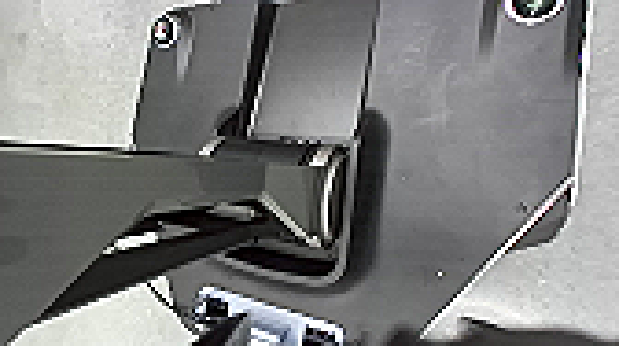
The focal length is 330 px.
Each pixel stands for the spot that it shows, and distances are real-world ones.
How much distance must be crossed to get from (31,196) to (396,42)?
1.322ft

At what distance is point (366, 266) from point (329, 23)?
0.367 m

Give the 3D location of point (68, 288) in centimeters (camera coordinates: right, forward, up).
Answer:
(-11.1, 15.3, -5.4)

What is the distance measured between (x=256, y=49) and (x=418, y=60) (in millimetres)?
254

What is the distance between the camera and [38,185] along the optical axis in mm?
125

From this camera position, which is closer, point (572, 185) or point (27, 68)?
point (572, 185)

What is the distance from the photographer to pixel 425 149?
1.266 ft

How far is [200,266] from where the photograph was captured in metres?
0.495

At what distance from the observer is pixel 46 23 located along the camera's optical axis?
1141 millimetres

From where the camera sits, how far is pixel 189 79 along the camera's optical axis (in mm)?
554

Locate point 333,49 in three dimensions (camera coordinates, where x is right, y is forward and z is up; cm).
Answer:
(3.7, 50.1, 18.6)

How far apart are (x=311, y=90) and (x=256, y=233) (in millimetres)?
276

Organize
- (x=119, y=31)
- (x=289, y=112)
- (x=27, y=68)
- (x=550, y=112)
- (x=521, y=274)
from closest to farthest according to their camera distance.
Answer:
(x=550, y=112) → (x=289, y=112) → (x=521, y=274) → (x=119, y=31) → (x=27, y=68)

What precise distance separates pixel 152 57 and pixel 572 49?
606mm

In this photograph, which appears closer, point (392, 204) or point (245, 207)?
point (245, 207)

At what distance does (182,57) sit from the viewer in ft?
1.853

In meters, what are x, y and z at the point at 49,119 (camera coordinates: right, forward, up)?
(-0.893, 1.145, 0.184)

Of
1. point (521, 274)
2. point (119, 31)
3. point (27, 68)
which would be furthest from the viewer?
point (27, 68)

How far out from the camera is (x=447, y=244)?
0.365 metres

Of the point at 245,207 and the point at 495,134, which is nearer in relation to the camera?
the point at 245,207

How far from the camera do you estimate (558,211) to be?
355 millimetres

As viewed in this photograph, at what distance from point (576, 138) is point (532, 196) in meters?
0.073

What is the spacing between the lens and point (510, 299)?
620mm
